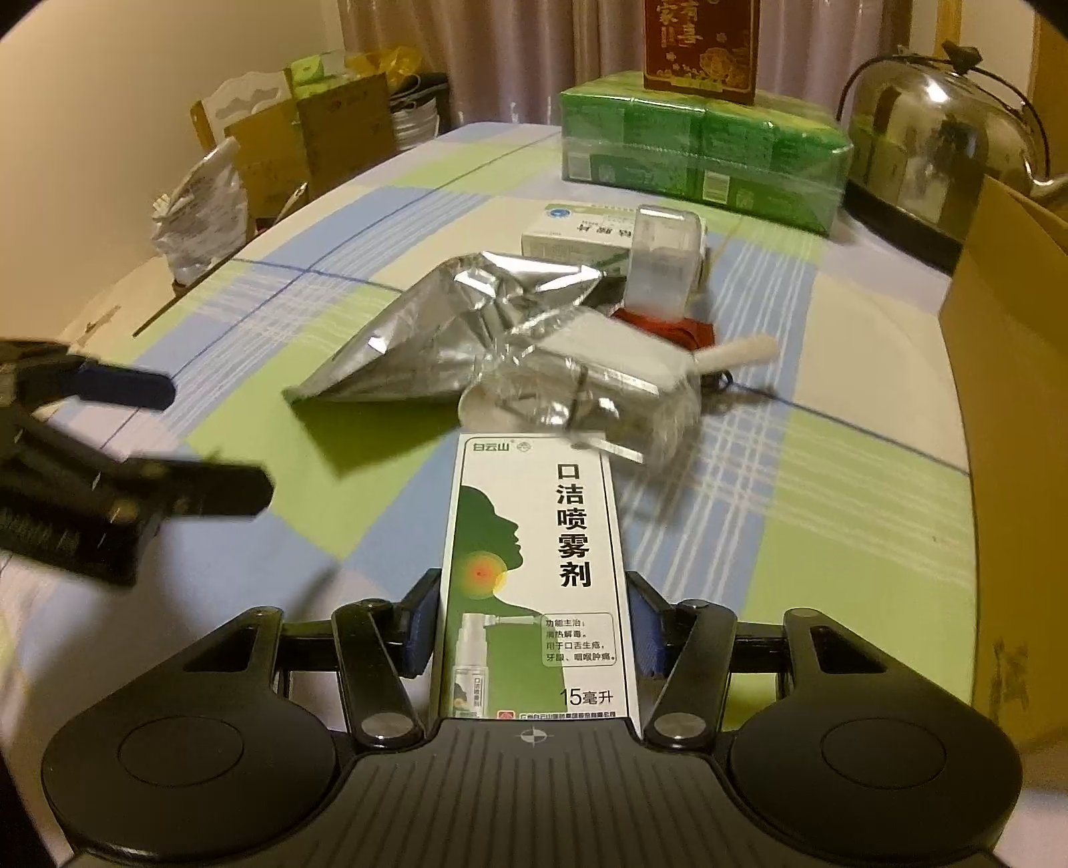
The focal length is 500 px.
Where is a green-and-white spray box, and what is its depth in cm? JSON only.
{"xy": [535, 567], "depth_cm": 12.9}
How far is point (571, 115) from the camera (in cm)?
37.3
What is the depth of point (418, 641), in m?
0.101
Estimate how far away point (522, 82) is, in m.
1.173
